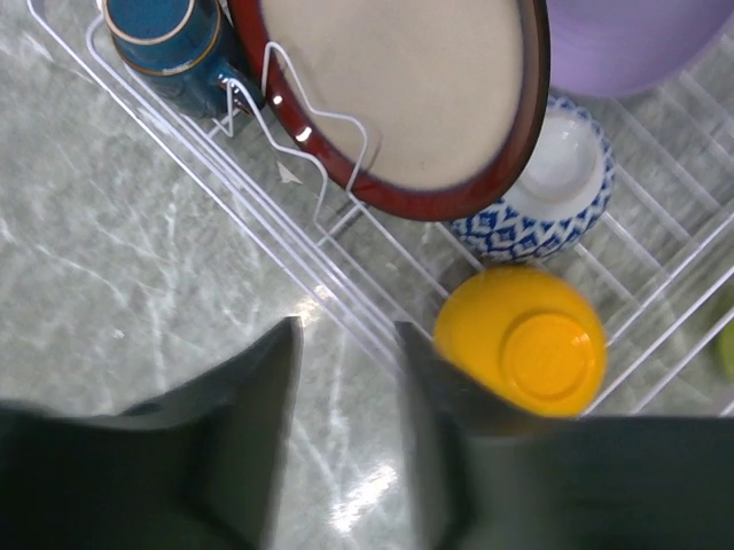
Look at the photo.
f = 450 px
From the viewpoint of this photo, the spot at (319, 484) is 33.5 cm away.
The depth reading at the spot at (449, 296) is 33.3 cm.
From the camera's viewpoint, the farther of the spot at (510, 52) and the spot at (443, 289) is the spot at (443, 289).
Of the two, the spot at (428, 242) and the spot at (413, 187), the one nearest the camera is the spot at (413, 187).
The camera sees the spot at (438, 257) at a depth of 33.5 cm.
